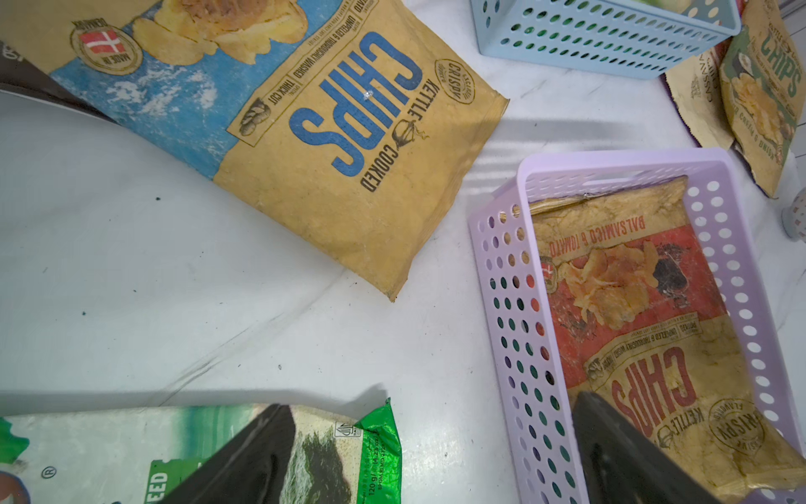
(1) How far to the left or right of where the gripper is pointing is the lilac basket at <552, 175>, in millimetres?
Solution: 92 mm right to line up with the lilac basket at <552, 175>.
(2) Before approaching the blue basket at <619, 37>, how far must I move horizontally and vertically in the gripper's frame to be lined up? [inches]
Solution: The alignment correction needed for the blue basket at <619, 37> in the gripper's own frame is 7.8 in right and 5.5 in up.
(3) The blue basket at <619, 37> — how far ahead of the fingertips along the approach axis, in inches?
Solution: Looks like 10.7 in.
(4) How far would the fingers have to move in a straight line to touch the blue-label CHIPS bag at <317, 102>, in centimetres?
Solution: 19.1 cm.
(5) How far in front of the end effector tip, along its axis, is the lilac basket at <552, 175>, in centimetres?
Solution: Roughly 13.1 cm ahead of the tips.
